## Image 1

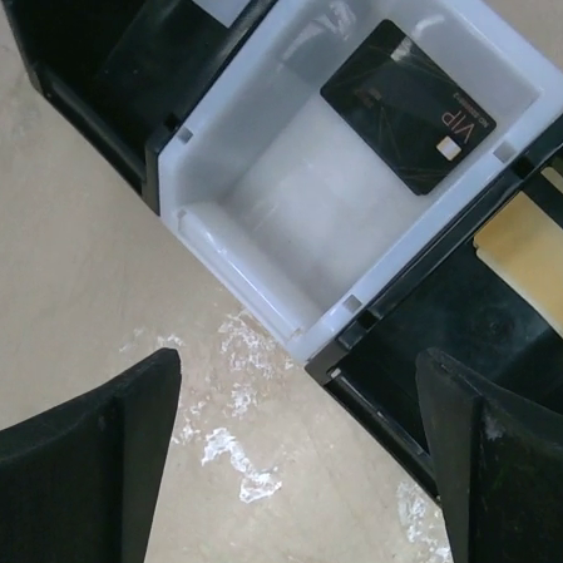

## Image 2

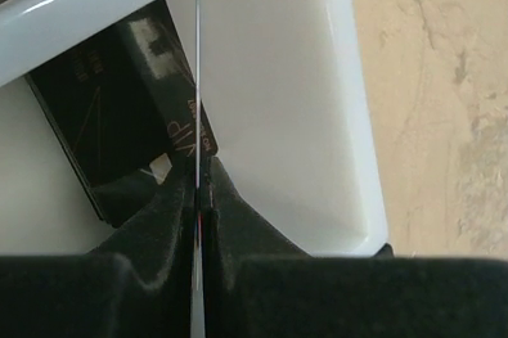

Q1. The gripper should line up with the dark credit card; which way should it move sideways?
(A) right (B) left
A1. (B)

